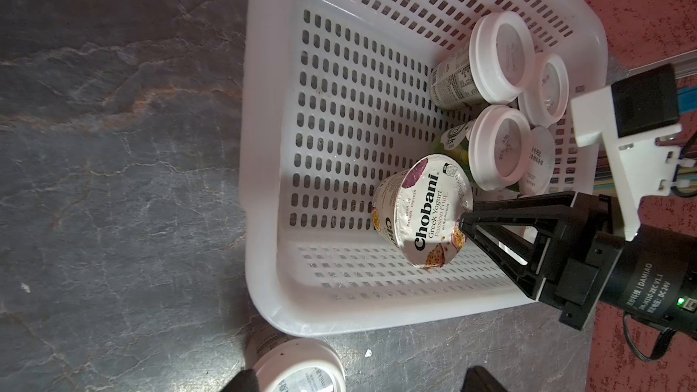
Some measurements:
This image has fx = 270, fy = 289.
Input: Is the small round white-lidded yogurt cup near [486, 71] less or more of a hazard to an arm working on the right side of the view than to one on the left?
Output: more
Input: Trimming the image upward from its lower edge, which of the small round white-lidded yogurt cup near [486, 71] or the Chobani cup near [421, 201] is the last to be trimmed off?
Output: the small round white-lidded yogurt cup
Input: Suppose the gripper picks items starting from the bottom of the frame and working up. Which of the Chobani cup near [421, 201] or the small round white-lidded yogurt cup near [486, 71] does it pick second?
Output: the small round white-lidded yogurt cup
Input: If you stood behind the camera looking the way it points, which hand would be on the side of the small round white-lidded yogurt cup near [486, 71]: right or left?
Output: right
